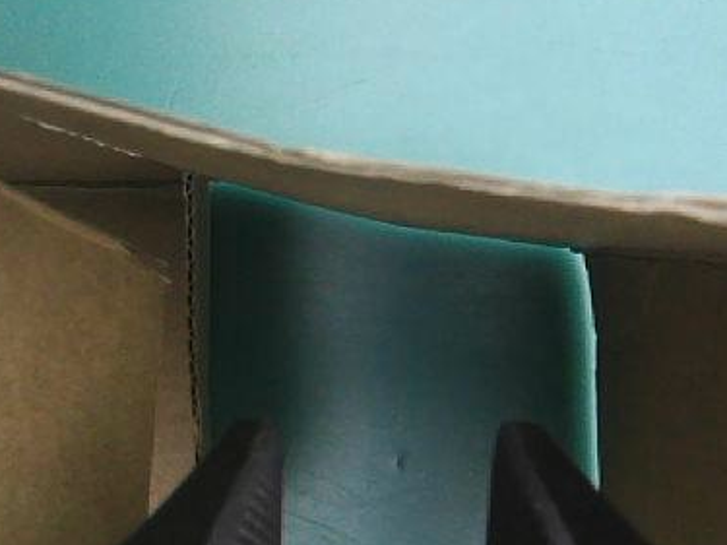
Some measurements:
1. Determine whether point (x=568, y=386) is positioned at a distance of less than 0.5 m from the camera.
Yes
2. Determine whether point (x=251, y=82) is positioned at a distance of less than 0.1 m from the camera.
No
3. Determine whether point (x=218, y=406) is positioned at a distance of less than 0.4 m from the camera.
Yes
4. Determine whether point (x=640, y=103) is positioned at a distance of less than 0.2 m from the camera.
No
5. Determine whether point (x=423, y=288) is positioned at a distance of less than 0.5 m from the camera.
Yes
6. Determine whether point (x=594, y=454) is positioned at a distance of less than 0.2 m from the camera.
No
